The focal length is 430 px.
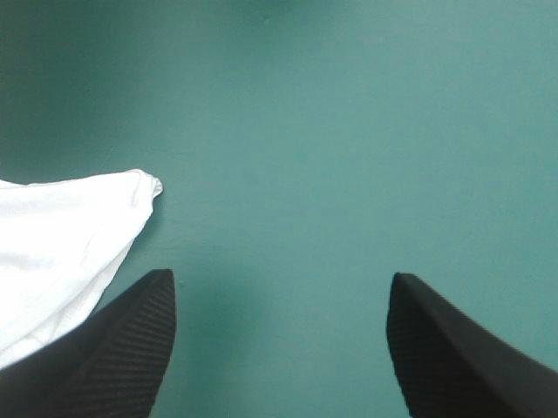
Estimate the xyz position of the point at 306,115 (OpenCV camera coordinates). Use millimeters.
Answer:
(25, -65, 382)

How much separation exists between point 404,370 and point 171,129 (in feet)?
0.962

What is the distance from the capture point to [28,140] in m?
0.338

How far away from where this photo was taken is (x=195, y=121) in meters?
0.364

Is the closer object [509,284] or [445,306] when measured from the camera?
[445,306]

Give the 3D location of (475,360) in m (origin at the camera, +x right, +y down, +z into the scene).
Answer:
(0.035, 0.031, 0.078)

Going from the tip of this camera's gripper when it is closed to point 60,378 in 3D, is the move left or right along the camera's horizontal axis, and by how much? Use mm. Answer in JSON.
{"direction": "left", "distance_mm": 36}

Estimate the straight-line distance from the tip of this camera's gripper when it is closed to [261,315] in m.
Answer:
0.228

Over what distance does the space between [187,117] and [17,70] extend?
0.451 ft

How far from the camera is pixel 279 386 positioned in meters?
0.332

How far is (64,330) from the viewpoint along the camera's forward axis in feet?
0.969

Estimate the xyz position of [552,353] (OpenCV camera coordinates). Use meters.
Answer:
(0.236, 0.143, 0.374)

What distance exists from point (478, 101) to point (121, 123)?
1.068 feet

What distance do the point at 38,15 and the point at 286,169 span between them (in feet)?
0.795

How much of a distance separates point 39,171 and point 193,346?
0.585 feet

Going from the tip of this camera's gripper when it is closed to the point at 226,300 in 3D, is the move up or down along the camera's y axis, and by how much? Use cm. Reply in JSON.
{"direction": "down", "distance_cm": 5.5}

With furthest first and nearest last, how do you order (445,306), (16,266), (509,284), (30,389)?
(509,284) > (16,266) > (445,306) > (30,389)

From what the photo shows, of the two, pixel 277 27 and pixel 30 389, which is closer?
pixel 30 389

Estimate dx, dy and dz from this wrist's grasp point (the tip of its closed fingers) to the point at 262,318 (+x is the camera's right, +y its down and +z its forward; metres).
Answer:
(-0.014, 0.070, 0.217)

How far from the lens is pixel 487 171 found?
40.0 centimetres

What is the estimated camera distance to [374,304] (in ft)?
1.170

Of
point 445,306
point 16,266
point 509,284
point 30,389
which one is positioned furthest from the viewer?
point 509,284

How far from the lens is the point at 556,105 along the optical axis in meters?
0.428

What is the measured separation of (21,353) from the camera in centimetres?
30.2

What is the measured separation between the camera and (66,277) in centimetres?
28.5

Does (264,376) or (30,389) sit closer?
(30,389)

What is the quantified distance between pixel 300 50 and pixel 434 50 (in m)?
0.132
